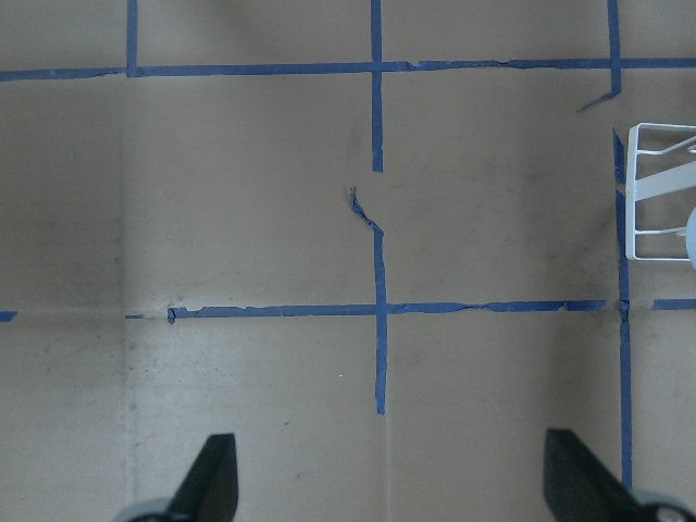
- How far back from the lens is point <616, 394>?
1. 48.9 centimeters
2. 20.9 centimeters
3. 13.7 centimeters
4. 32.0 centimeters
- 1
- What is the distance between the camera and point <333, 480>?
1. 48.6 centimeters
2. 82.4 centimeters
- 1
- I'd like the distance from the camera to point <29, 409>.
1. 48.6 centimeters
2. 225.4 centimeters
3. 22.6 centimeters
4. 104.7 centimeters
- 1
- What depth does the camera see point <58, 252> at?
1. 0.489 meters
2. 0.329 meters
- 1
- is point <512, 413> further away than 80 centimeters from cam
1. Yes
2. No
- 2
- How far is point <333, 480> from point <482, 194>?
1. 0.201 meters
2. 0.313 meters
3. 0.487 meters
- 2
